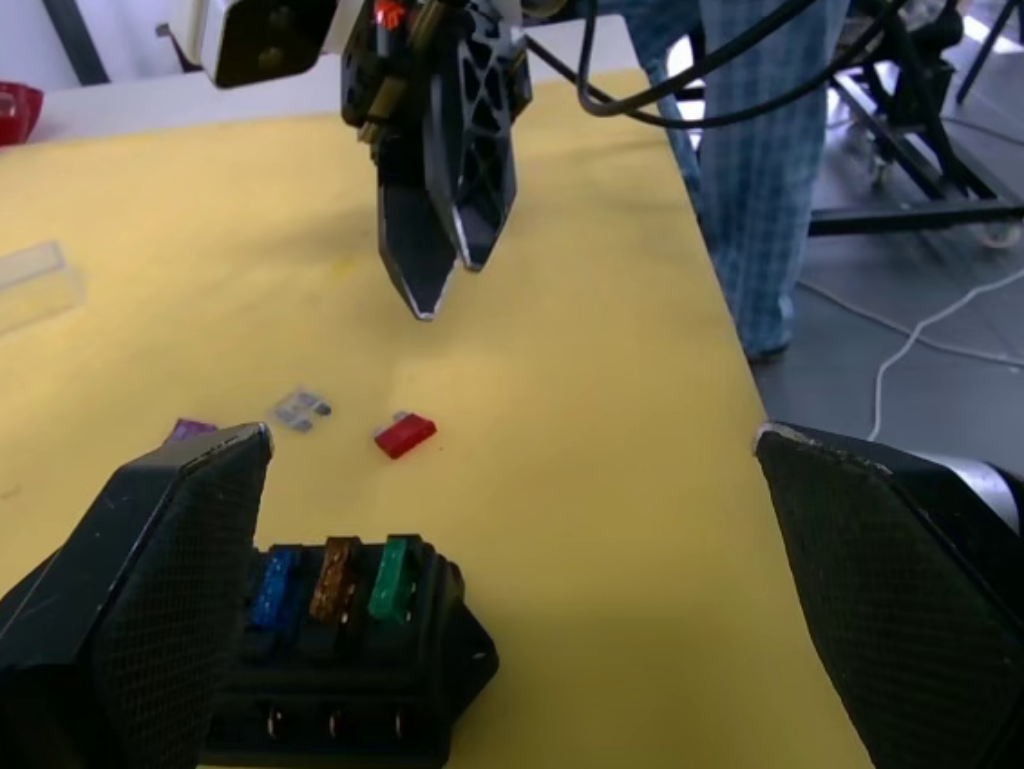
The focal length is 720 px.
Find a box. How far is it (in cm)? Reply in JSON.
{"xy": [346, 657], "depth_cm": 15.3}
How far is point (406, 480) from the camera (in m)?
0.23
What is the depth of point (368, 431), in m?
0.26
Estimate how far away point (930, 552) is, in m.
0.07
